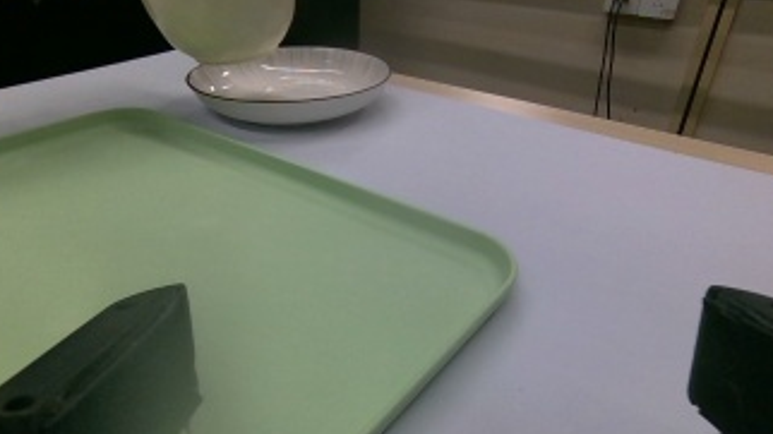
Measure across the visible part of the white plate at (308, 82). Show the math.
Physical size ≈ 17.1 cm
Edge pixels: (190, 86), (382, 86)
Size in pixels = 382 - 190 = 192 px
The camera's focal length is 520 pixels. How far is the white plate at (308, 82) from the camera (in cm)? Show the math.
Distance from the camera = focal length · physical size / size in pixels = 520 · 17.1 / 192 = 46.3 cm
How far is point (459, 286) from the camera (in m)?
0.26
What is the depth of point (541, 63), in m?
1.50
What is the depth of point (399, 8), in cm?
170.1
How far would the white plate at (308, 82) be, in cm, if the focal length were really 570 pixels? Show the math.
Distance from the camera = focal length · physical size / size in pixels = 570 · 17.1 / 192 = 50.8 cm
